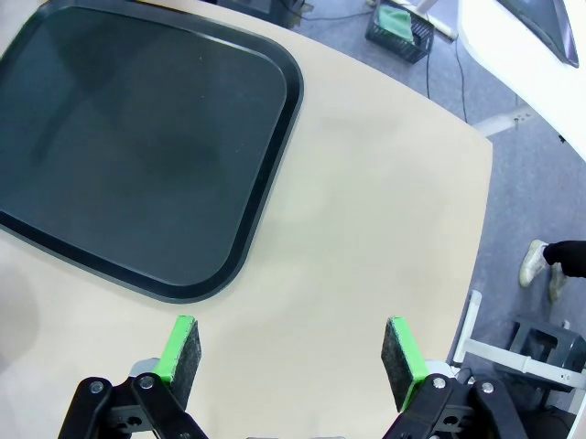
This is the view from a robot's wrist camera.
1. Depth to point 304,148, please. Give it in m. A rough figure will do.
0.31 m.
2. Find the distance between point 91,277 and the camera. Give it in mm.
261 mm.
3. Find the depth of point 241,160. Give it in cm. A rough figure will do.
29 cm.
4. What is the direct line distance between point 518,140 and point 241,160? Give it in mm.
1804 mm.
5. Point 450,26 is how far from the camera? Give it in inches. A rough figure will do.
55 in.
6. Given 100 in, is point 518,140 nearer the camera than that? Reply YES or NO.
YES.
